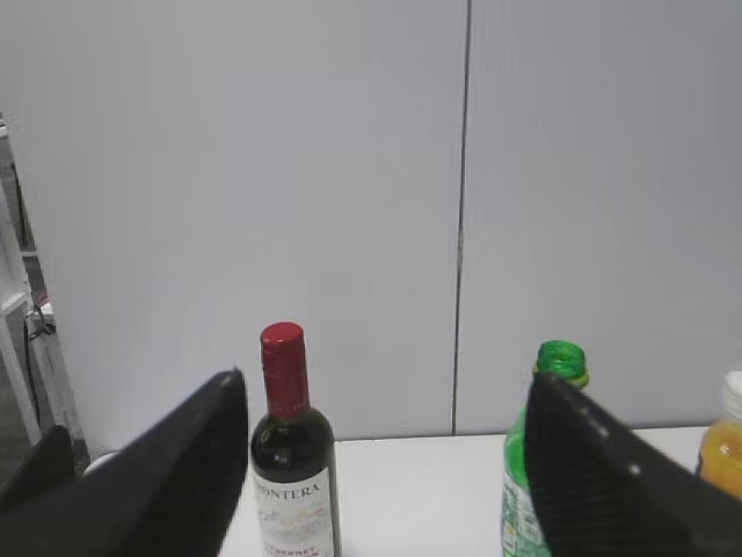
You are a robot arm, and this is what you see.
[request] to point at the green bottle how must the gripper move in left right and up down
In mm, please. No need to be exact. Answer in a sentence.
[reply] Slide 91 millimetres right and 214 millimetres down.
[request] What is the remaining forward travel for the fingers to reach the green bottle in mm? No need to be exact. Answer in a sentence.
[reply] The green bottle is 182 millimetres ahead.
